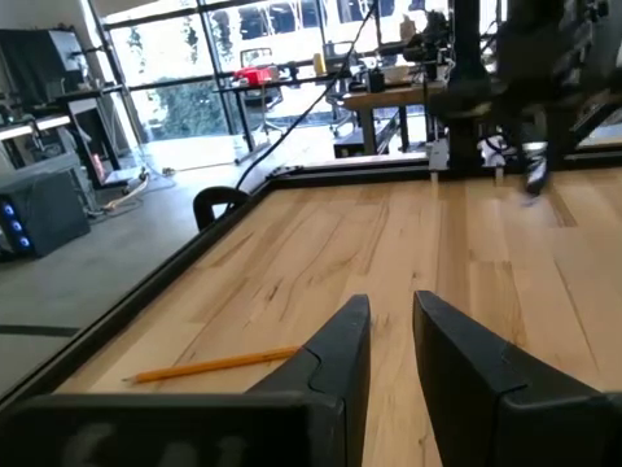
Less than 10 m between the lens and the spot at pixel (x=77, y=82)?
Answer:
yep
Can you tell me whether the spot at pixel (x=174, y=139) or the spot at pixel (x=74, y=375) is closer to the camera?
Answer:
the spot at pixel (x=74, y=375)
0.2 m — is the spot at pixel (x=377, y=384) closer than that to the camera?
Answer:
nope
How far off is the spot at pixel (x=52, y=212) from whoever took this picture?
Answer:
3.33 m
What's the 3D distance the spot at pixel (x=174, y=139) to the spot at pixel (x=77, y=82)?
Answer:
0.97 m
